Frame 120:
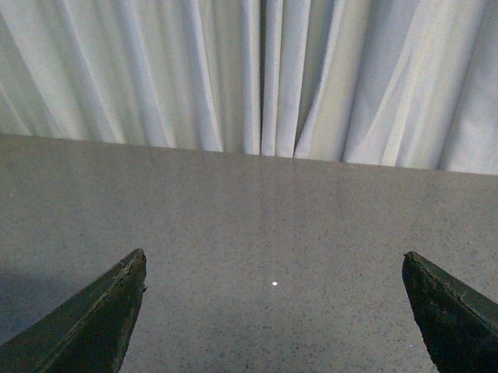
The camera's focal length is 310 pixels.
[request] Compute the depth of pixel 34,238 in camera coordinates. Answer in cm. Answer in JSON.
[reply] {"answer_cm": 46.6}
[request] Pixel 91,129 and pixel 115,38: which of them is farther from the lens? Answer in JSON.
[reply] {"answer": "pixel 91,129"}
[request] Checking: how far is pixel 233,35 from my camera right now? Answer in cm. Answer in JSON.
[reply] {"answer_cm": 56.7}
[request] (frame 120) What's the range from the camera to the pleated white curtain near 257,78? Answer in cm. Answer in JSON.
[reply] {"answer_cm": 57.8}
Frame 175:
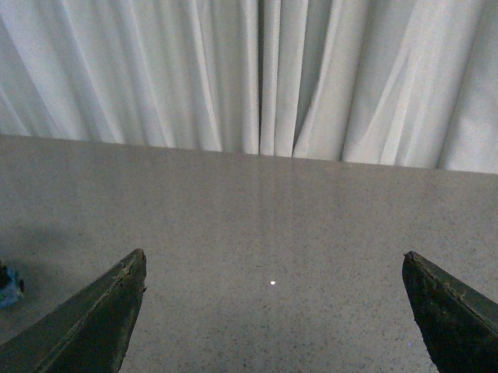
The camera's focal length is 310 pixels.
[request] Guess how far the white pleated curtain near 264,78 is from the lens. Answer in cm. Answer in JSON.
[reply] {"answer_cm": 57.2}
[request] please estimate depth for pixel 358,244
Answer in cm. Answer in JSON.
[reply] {"answer_cm": 43.8}
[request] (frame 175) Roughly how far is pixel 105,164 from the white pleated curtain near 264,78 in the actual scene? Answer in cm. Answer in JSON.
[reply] {"answer_cm": 39.0}
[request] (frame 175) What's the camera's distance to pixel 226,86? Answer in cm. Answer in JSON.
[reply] {"answer_cm": 63.0}
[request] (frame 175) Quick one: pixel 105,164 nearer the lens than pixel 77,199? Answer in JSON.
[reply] {"answer": false}
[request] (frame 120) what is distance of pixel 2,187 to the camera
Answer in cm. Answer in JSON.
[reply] {"answer_cm": 59.8}
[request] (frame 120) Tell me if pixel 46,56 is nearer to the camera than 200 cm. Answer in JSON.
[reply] {"answer": true}
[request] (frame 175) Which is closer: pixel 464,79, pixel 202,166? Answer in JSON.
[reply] {"answer": "pixel 464,79"}
